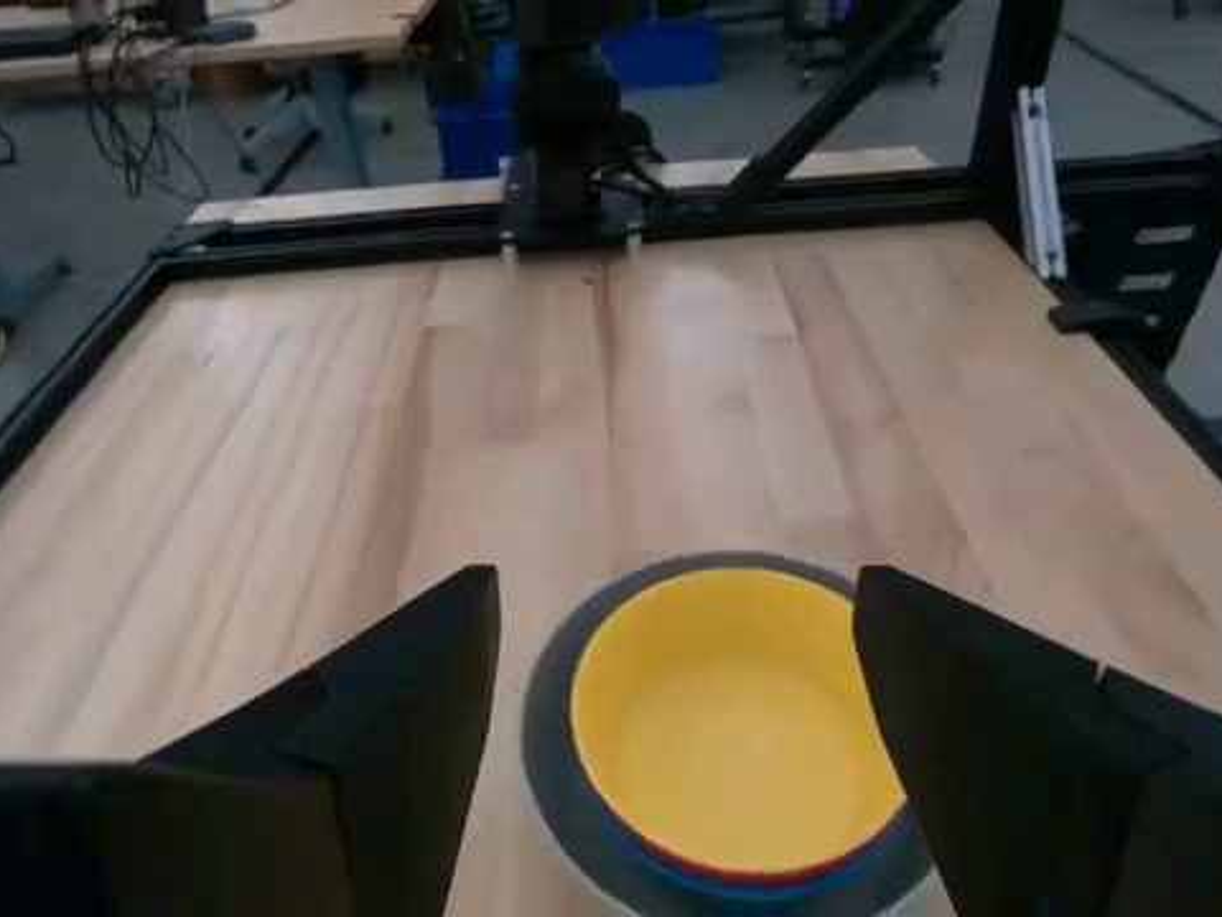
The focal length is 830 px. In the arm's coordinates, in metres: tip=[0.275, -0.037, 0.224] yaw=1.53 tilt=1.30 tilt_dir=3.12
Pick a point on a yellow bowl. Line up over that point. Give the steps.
Yellow bowl: pixel (734, 760)
Spot straight below the gripper: below the image
Gap right in the image ≈ 0.025 m
Gap up in the image ≈ 0.104 m
Image right, in the arm's axes = (cos(yaw), sin(yaw)) = (cos(1.53), sin(1.53)) = (0.041, 0.999)
Image up, in the arm's axes = (-sin(yaw), cos(yaw)) = (-0.999, 0.041)
Move = gap right × image right + gap up × image up = 0.025 × (0.041, 0.999) + 0.104 × (-0.999, 0.041) = (-0.103, 0.029) m
Goal = tip + move = (0.275, -0.037) + (-0.103, 0.029) = (0.172, -0.008) m
Length of the move = √((-0.103)² + 0.029²) = 0.107 m
Lined up before moving (within 0.02 m)? 0.107 ≥ 0.02, so no
